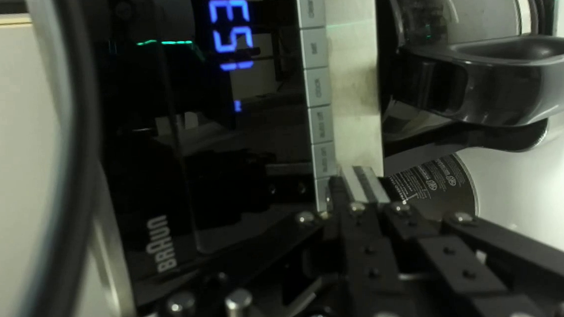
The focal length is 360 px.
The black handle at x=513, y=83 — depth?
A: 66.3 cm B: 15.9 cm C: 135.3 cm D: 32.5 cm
B
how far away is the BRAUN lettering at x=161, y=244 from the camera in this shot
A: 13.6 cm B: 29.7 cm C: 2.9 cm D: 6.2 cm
A
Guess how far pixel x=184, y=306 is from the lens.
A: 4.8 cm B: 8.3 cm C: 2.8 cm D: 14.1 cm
B
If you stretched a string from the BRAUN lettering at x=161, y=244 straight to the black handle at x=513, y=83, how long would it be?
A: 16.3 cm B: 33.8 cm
A
